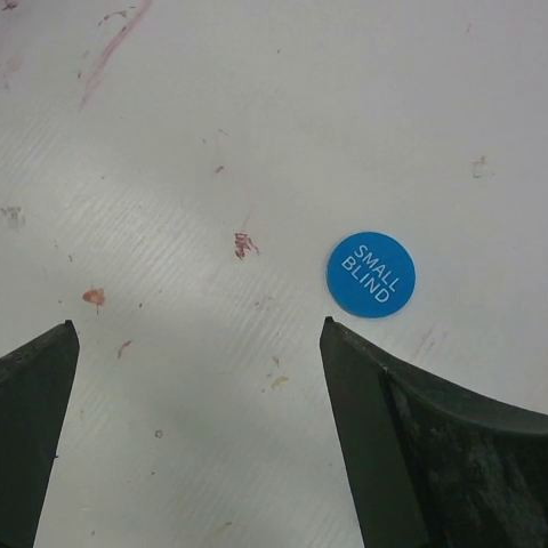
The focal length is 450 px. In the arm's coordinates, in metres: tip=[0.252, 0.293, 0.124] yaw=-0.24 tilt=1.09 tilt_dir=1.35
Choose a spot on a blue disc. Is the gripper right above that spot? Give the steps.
Blue disc: at (371, 274)
Where the gripper would land: (213, 353)
Gap right in the image ≈ 0.091 m
Gap up in the image ≈ 0.043 m
Image right, in the arm's axes = (cos(yaw), sin(yaw)) = (cos(-0.24), sin(-0.24)) = (0.971, -0.238)
Image up, in the arm's axes = (-sin(yaw), cos(yaw)) = (0.238, 0.971)
Move = gap right * image right + gap up * image up = 0.091 * (0.971, -0.238) + 0.043 * (0.238, 0.971) = (0.099, 0.020) m
Goal = tip + move = (0.252, 0.293) + (0.099, 0.020) = (0.351, 0.313) m
Distance to move = sqrt(0.099^2 + 0.020^2) = 0.101 m
Lined up (within 0.02 m)? 0.101 >= 0.02, so no
